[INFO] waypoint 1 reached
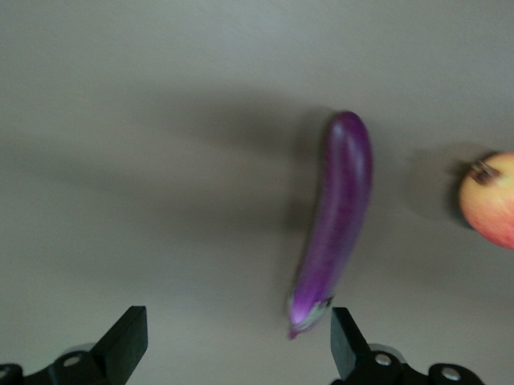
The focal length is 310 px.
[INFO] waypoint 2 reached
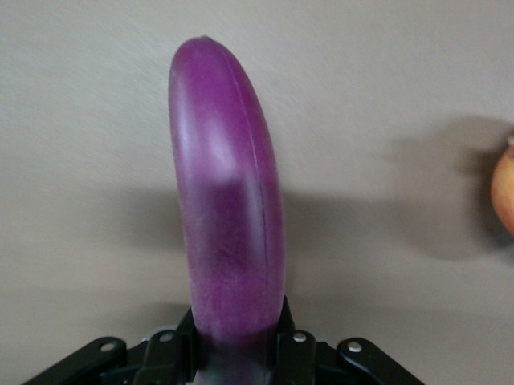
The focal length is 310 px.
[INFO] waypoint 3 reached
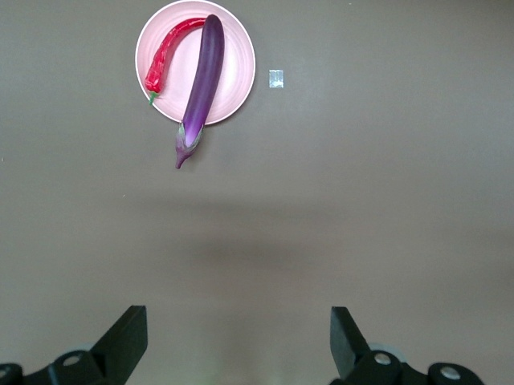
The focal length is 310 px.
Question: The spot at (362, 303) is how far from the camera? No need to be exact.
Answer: 627 mm

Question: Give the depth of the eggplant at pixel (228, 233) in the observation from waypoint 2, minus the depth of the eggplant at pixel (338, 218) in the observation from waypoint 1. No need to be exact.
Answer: -177 mm

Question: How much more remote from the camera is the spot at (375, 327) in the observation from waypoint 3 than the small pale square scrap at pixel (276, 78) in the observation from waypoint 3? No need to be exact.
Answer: 95 mm

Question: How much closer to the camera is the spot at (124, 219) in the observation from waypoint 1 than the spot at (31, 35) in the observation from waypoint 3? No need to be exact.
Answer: 221 mm

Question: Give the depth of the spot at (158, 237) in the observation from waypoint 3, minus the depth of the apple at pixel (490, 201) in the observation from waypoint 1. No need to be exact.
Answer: 342 mm

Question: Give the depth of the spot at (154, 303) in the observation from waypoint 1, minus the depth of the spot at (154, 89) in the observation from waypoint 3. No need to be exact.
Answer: -171 mm

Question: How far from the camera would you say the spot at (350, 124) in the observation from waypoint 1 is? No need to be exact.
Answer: 244 mm

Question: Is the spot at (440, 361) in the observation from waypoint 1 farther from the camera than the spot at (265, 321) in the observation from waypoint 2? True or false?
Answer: true

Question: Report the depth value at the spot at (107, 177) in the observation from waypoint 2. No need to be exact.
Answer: 149 mm

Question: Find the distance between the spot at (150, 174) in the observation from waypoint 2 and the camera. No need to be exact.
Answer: 150 mm

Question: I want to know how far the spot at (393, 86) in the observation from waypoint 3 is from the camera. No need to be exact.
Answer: 549 mm

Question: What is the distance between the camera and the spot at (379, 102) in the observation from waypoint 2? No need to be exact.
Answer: 153 mm

